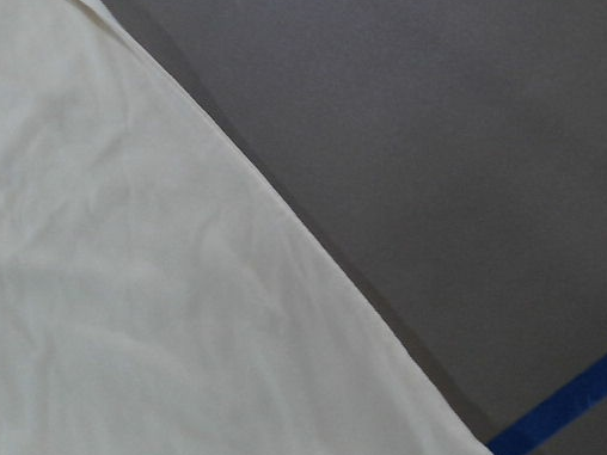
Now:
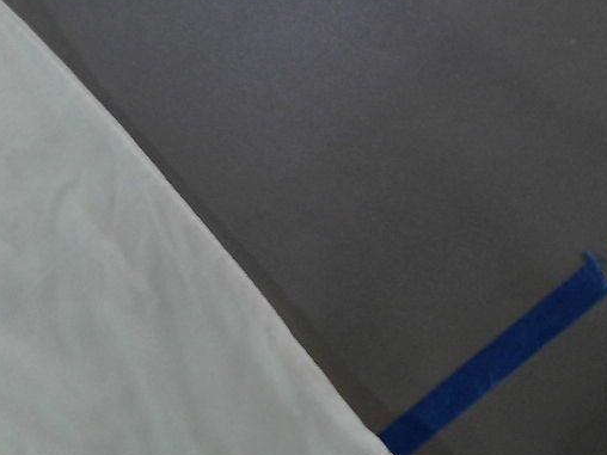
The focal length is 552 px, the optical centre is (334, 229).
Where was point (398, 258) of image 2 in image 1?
[505, 291]
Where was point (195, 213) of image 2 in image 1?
[322, 246]
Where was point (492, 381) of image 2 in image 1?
[591, 402]
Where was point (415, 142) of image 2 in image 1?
[520, 190]
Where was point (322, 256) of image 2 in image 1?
[435, 287]
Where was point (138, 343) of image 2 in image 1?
[272, 356]
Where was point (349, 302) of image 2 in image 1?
[460, 328]
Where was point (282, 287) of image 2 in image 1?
[400, 312]
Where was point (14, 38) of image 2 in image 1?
[164, 92]
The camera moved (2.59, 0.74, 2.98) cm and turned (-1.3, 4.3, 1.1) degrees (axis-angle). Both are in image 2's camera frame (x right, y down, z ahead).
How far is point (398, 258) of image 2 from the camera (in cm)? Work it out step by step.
Same point in image 1: (505, 291)
Lens distortion: small
With the camera's turn undone = (505, 291) rotated by (1.3, -4.3, -1.1) degrees = (461, 274)
Shift in x = 461 − 398 = 63 px
Pixels from centre = 461 − 334 = 127 px
Depth = (focal length × move right − pixels from centre × move ahead) / shift = (552 × 2.59 − 127 × 2.98) / 63 = (1429.68 − 378.46) / 63 = 1051.22 / 63 = 16.7 cm
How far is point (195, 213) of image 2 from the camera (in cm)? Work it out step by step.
Same point in image 1: (322, 246)
Lens distortion: small
With the camera's turn undone = (322, 246) rotated by (1.3, -4.3, -1.1) degrees = (281, 234)
Shift in x = 281 − 195 = 86 px
Pixels from centre = 281 − 334 = -53 px
Depth = (focal length × move right − pixels from centre × move ahead) / shift = (552 × 2.59 − (-53) × 2.98) / 86 = (1429.68 − (-157.94)) / 86 = 1587.62 / 86 = 18.5 cm
